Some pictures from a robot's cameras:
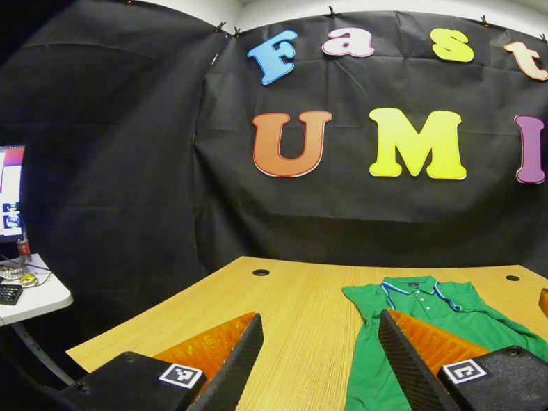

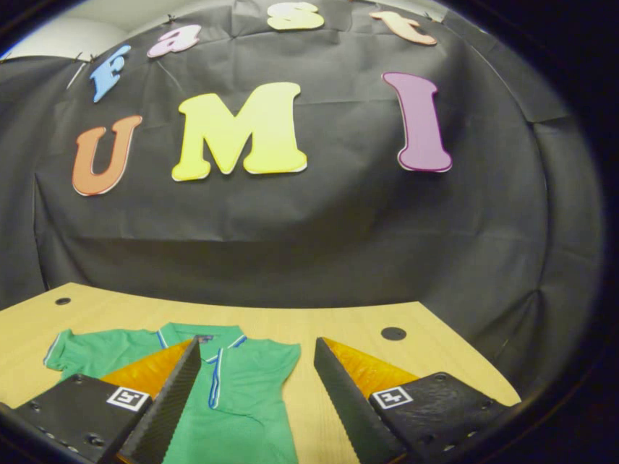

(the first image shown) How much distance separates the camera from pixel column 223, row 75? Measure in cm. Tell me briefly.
Depth: 79.0 centimeters.
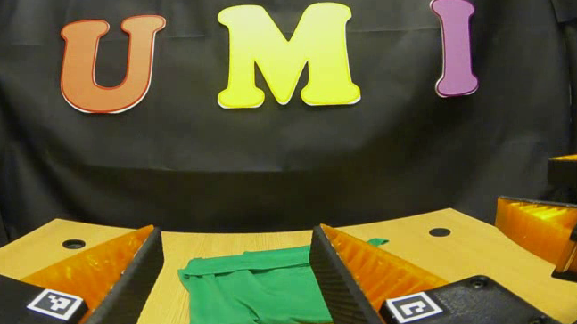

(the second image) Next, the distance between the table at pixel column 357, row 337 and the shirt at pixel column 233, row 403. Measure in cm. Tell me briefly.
Around 28.1 centimeters.
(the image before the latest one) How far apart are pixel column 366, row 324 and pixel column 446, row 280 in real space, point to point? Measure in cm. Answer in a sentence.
It comes to 27.1 centimeters.
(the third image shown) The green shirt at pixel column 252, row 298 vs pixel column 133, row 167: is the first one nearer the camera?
yes
